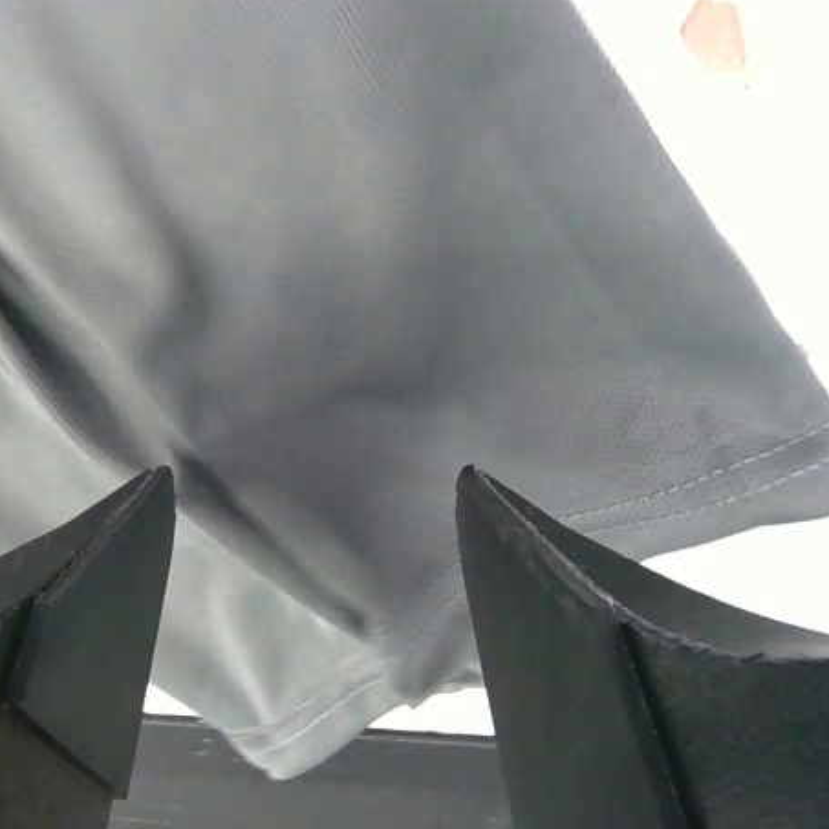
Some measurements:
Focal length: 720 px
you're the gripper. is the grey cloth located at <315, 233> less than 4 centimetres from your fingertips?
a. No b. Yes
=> a
